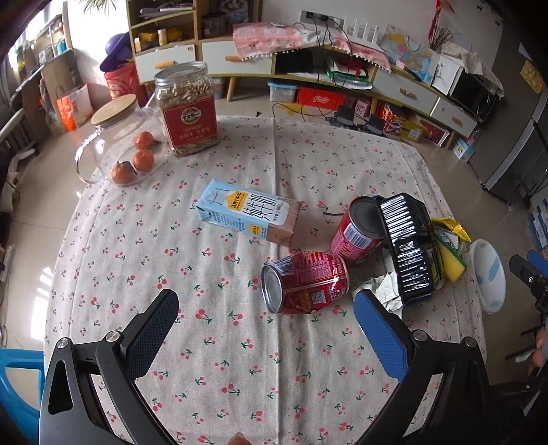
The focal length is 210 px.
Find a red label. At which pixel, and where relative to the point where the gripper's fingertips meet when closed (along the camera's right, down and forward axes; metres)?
(188, 110), offset (-0.114, -0.211, 0.123)

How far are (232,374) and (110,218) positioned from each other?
253 millimetres

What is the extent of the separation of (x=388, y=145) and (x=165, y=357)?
1.889ft

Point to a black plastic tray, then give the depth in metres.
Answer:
(409, 246), 0.166 metres

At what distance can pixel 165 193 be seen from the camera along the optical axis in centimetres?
26.6

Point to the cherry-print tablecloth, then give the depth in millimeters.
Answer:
(240, 342), 190 millimeters

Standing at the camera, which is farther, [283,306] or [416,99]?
[416,99]

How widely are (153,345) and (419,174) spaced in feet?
1.829

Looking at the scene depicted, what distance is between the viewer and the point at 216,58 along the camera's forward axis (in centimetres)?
75.5

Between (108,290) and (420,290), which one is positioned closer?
(420,290)

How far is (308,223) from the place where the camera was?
27.7 cm

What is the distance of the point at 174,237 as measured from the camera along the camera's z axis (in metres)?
0.237

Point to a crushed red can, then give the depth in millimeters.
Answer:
(305,281), 191 millimeters

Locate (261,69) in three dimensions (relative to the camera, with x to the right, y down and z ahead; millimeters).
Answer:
(-30, -817, 832)

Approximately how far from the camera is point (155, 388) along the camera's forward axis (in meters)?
0.148

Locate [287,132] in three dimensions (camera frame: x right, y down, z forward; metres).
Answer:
(0.038, -0.188, 0.369)

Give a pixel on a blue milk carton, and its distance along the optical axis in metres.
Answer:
[248,212], 0.221 metres

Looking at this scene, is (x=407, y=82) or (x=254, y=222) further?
(x=407, y=82)

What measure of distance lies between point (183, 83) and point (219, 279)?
26.4cm

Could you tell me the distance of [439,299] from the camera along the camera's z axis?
0.244 meters

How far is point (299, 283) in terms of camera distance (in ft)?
0.618

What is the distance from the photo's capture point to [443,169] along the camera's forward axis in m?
1.101
